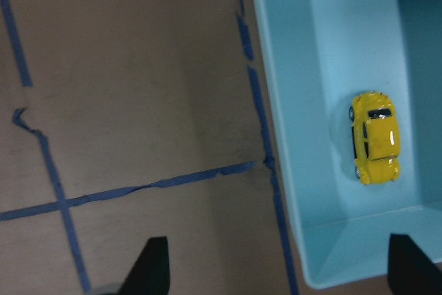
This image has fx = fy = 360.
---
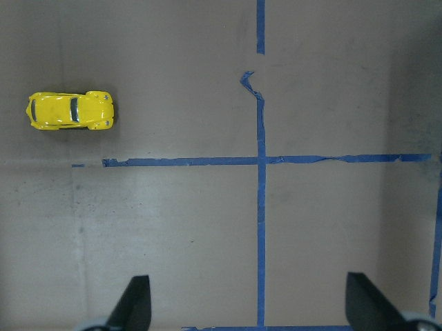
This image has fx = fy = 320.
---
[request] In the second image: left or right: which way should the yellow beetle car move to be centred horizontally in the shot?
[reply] right
